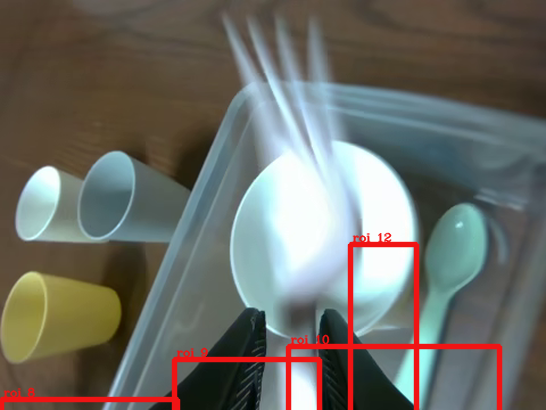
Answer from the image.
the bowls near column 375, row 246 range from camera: 8 inches
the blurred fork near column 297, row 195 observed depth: 9 inches
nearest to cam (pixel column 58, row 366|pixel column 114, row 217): pixel column 114, row 217
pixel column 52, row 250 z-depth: 20 inches
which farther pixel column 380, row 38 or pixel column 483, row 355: pixel column 380, row 38
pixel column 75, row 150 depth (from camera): 21 inches
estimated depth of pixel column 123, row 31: 21 inches
